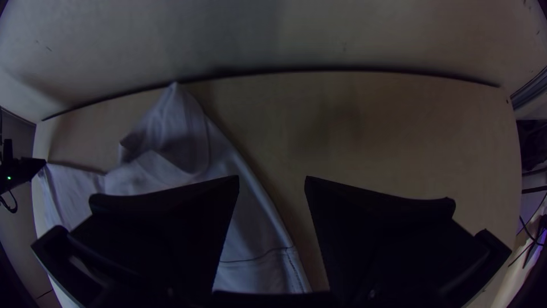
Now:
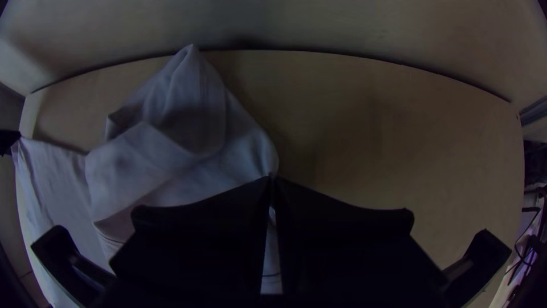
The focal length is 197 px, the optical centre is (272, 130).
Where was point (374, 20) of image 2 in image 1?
[334, 35]
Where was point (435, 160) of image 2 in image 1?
[407, 159]
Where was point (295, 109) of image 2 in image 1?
[266, 127]
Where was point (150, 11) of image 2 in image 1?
[141, 51]
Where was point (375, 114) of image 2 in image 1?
[340, 123]
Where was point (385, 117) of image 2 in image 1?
[350, 125]
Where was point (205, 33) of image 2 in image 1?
[190, 65]
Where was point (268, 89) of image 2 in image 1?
[243, 111]
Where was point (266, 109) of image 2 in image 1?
[243, 129]
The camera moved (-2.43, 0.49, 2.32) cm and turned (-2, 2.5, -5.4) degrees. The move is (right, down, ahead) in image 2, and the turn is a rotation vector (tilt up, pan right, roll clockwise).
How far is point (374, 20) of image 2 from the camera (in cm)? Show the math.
Match in image 1: (334, 35)
Lens distortion: too large to triangulate
Estimated depth ≈ 11.0 cm
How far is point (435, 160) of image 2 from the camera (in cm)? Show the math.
Match in image 1: (407, 159)
Lens distortion: too large to triangulate
Estimated depth ≈ 10.7 cm
